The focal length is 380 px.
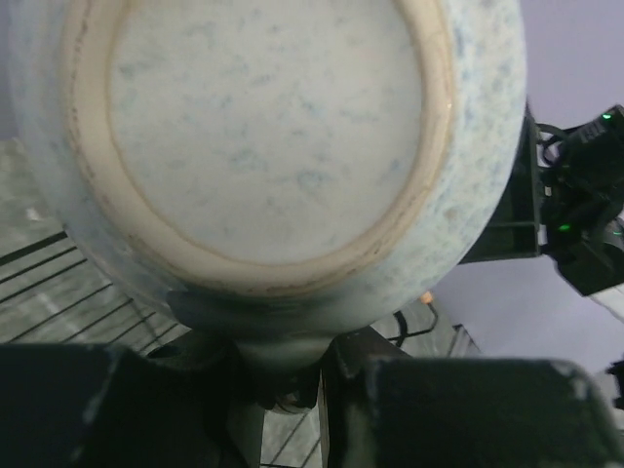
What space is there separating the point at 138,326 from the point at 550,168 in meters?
0.45

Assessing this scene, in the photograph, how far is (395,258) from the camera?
64 mm

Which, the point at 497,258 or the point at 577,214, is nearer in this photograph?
the point at 497,258

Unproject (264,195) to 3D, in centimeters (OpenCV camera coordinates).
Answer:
(-0.7, -0.6, 5.8)

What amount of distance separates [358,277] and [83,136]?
51 mm

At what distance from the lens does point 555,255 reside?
34.9cm

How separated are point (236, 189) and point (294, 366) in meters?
0.05

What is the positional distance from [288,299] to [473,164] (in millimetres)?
39

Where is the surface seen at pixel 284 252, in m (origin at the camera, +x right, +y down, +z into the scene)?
(-0.004, 0.003, 0.062)

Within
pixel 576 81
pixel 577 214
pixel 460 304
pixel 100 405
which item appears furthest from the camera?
pixel 460 304

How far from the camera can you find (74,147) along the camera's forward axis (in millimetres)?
63

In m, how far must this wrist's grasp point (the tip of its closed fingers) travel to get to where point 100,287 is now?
0.36

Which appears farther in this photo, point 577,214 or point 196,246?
point 577,214

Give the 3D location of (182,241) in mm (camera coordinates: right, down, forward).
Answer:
(-21, 1, 64)

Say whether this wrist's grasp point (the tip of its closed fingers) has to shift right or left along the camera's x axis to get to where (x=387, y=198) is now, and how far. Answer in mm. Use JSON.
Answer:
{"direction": "right", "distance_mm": 18}

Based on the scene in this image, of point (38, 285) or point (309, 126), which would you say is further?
point (38, 285)

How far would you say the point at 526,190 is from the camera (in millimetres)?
268

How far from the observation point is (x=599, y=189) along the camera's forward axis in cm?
31.3

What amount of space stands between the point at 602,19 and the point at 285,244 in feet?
2.51

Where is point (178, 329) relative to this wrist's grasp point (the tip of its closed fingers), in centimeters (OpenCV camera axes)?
(-15.6, 9.6, 31.8)

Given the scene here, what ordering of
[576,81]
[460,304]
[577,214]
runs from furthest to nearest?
[460,304] → [576,81] → [577,214]

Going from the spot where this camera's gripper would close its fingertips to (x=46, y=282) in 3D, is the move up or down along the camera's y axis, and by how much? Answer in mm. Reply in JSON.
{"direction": "down", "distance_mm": 30}

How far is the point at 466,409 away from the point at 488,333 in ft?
3.29

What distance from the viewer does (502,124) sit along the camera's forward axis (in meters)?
0.06

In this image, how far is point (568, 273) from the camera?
0.35 meters

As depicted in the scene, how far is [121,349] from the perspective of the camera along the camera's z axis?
0.03 meters

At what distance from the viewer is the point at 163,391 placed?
0.04m
